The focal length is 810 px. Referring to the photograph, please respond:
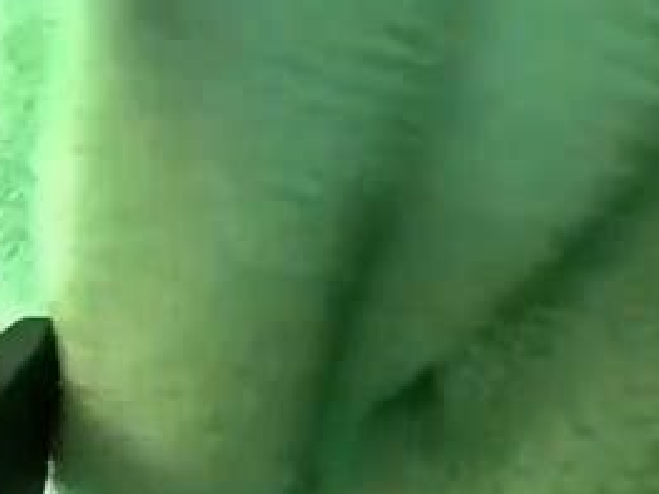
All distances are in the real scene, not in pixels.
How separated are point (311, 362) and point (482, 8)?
0.121ft

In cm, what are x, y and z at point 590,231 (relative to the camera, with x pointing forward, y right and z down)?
(7.3, 2.1, -0.1)

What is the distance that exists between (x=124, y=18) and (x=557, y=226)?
0.146ft

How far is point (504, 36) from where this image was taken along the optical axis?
7.0 centimetres

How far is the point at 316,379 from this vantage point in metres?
0.084

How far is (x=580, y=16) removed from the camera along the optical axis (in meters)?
0.068

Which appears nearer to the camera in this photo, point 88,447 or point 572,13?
point 572,13

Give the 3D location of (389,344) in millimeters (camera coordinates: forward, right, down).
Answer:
(82, 5, 9)

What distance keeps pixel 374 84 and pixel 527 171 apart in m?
0.015

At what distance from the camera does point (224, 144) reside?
78 mm

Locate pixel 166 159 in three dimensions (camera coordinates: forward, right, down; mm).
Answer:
(79, -16, -9)

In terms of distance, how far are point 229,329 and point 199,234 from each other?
1.0 cm

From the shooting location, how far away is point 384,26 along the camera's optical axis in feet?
0.234

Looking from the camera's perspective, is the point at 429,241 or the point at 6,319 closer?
the point at 429,241

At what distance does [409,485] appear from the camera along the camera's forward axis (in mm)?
79

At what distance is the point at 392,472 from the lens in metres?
0.081

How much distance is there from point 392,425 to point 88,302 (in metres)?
0.035

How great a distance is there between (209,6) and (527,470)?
50 millimetres

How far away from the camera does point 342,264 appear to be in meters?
0.080

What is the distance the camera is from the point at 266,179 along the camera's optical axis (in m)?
0.077

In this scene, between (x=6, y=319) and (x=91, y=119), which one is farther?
(x=6, y=319)
